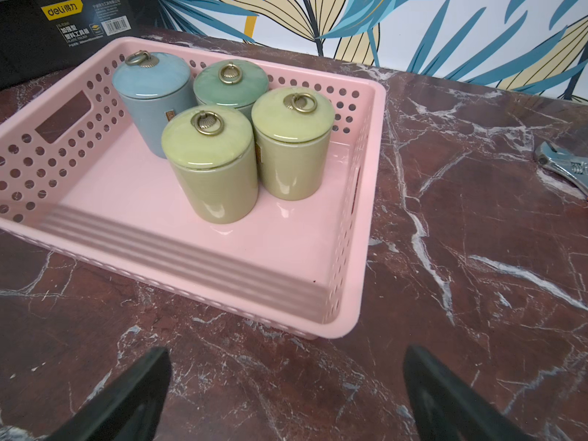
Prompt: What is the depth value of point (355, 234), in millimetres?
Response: 178 mm

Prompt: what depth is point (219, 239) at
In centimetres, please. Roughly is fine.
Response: 26 cm

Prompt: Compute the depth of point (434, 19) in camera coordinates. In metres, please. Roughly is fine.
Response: 0.41 m

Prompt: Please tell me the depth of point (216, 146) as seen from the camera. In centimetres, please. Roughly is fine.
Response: 20 cm

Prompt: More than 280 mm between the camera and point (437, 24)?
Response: Yes

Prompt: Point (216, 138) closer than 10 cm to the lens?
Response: No

